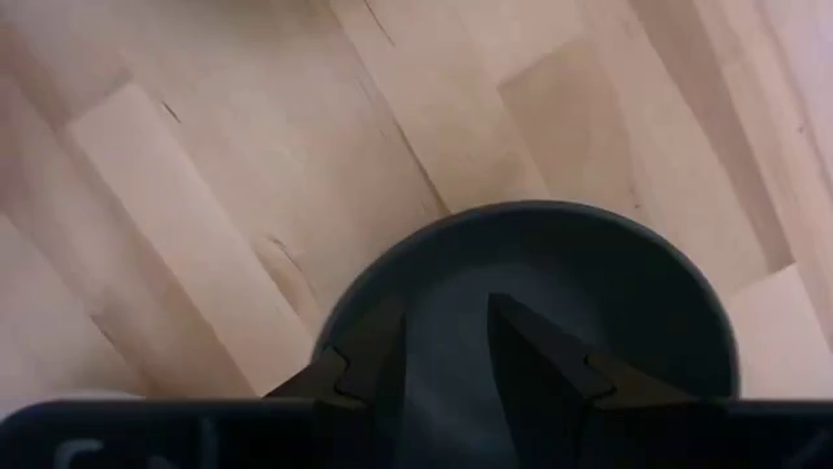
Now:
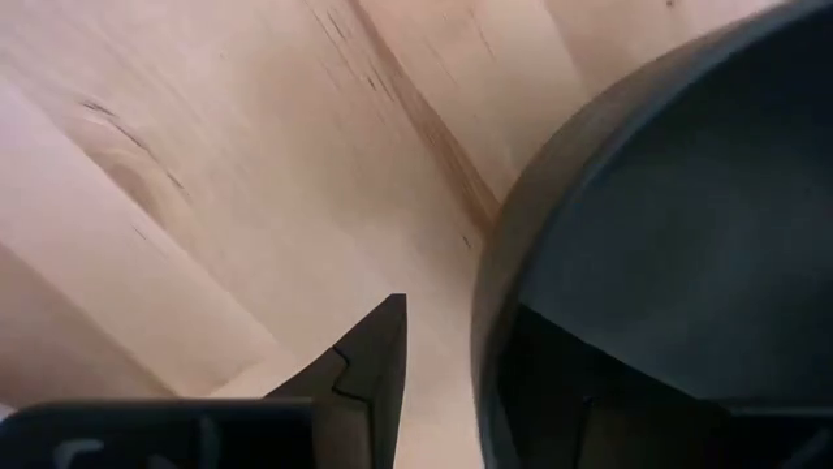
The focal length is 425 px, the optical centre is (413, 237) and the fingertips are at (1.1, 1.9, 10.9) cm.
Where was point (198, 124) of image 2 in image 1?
[332, 256]
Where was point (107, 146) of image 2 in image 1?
[275, 262]
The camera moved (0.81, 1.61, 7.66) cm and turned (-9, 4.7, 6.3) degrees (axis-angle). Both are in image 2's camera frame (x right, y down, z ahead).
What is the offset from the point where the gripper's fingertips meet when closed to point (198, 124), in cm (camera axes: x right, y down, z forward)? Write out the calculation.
In image 1: (332, 256)
Lens distortion: small
Corrected for the turn = (332, 256) rotated by (9, -4.7, -6.3) degrees = (294, 200)
Disparity in x = 294 - 198 = 96 px
Pixels from centre = 294 - 413 = -119 px
Depth = (focal length * move right - pixels from centre * move ahead) / disparity = (425 * 0.81 - (-119) * 7.66) / 96 = (344.25 - (-911.54)) / 96 = 1255.79 / 96 = 13.1 cm
Right of the camera = (x - centre x) * depth / focal length = (198 - 413) * 13.1 / 425 = -6.6 cm
Down from the camera = (y - centre y) * depth / focal length = (124 - 237) * 13.1 / 425 = -3.5 cm
From the fingertips = (right, down, depth) - fingertips = (-6.6, -3.5, 13.1) - (1.1, 1.9, 10.9) = (-7.7, -5.4, 2.2) cm
Between the fingers? no
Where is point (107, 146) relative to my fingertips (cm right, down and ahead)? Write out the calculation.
In image 1: (275, 262)
Lens distortion: small
Corrected for the turn = (275, 262) rotated by (9, -4.7, -6.3) degrees = (235, 212)
Disparity in x = 235 - 107 = 128 px
Pixels from centre = 235 - 413 = -178 px
Depth = (focal length * move right - pixels from centre * move ahead) / disparity = (425 * 0.81 - (-178) * 7.66) / 128 = (344.25 - (-1363.48)) / 128 = 1707.73 / 128 = 13.3 cm
Right of the camera = (x - centre x) * depth / focal length = (107 - 413) * 13.3 / 425 = -9.6 cm
Down from the camera = (y - centre y) * depth / focal length = (146 - 237) * 13.3 / 425 = -2.8 cm
From the fingertips = (right, down, depth) - fingertips = (-9.6, -2.8, 13.3) - (1.1, 1.9, 10.9) = (-10.7, -4.7, 2.4) cm
Between the fingers? no
